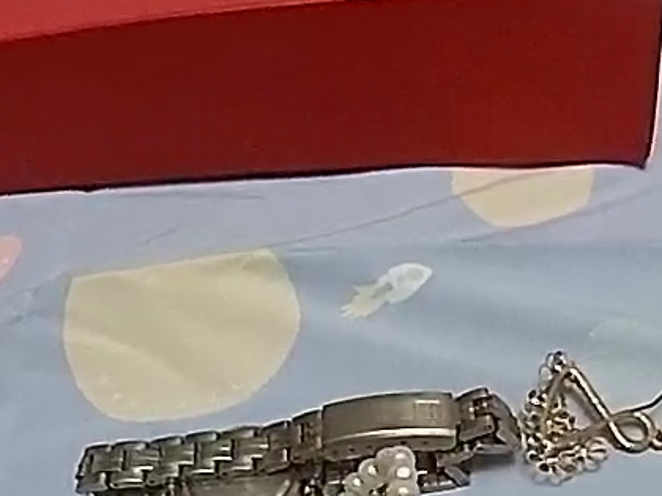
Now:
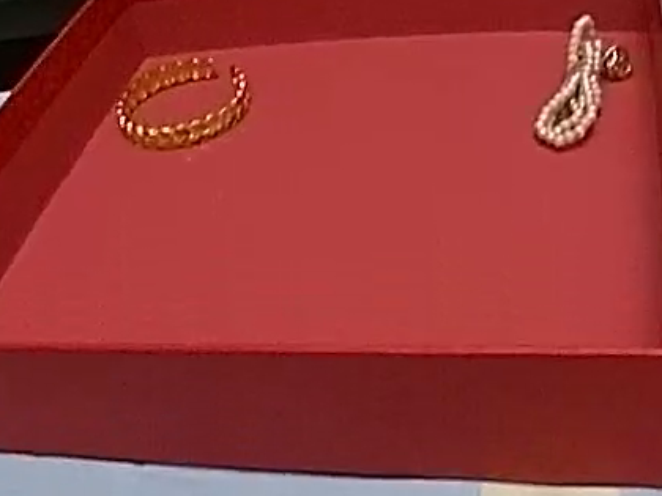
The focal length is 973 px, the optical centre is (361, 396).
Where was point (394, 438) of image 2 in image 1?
[364, 113]
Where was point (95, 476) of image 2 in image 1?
[43, 205]
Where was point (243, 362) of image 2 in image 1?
[214, 26]
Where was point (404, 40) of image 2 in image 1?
out of view
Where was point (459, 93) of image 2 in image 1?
out of view
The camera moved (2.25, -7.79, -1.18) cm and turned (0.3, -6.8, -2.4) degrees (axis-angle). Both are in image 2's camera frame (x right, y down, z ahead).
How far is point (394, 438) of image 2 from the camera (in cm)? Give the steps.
Same point in image 1: (364, 113)
Lens distortion: too large to triangulate
Depth ≈ 24.1 cm
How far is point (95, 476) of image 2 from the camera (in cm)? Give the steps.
Same point in image 1: (43, 205)
Lens distortion: too large to triangulate
Depth ≈ 27.5 cm
